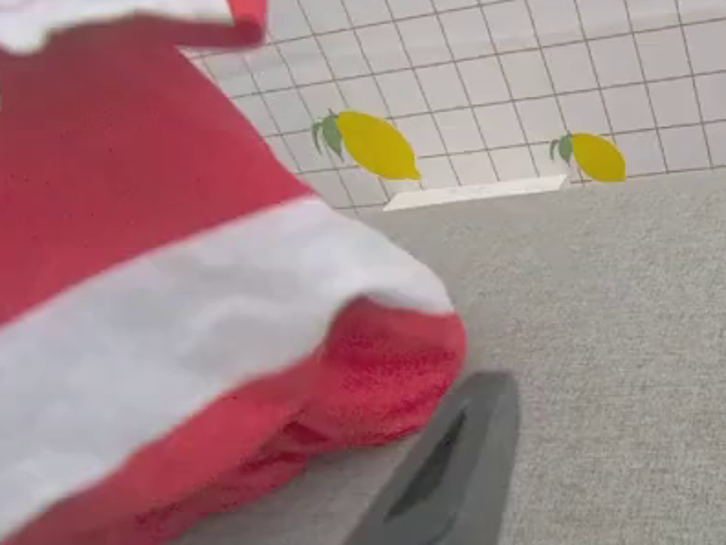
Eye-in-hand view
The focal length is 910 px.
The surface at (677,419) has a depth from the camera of 9.6 inches.
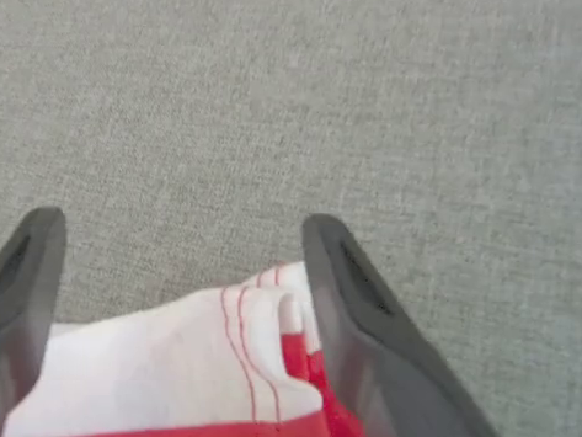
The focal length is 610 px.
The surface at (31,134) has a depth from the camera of 7.9 inches.
